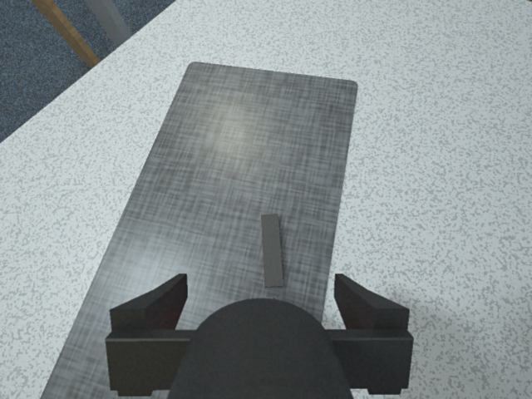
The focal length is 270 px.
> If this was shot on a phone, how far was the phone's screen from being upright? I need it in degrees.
Approx. 69°.
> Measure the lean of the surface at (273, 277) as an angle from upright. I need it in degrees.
Approx. 90°.
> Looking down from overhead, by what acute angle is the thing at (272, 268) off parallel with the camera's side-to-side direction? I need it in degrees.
Approx. 87°.
